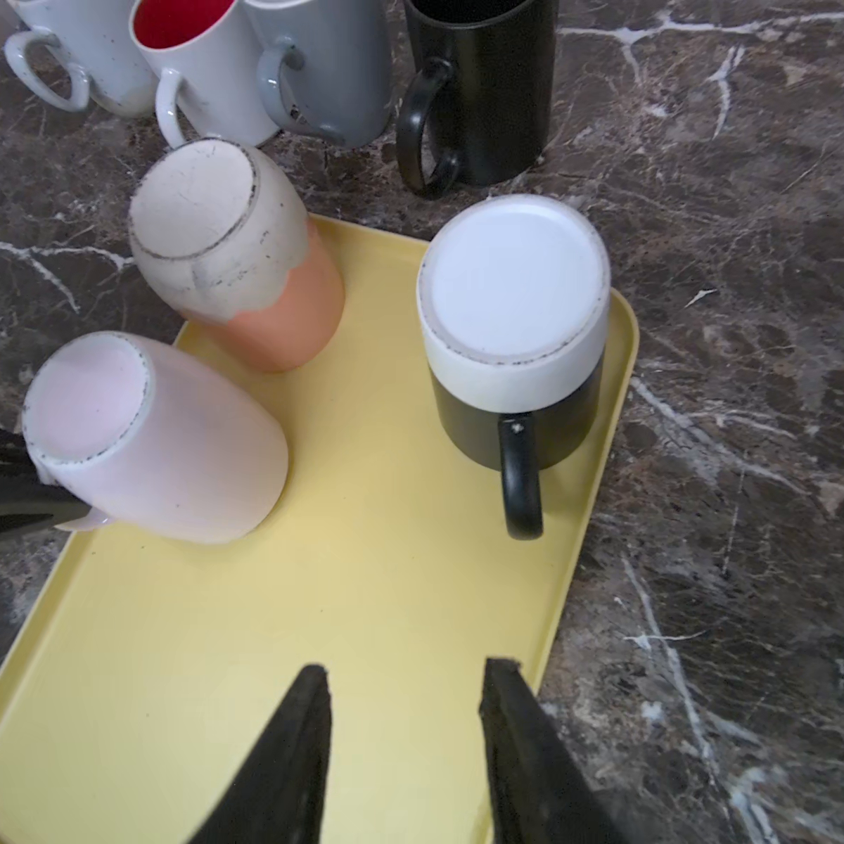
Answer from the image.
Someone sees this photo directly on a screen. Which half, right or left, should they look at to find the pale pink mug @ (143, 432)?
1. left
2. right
1
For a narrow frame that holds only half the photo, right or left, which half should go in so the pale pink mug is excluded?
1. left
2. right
2
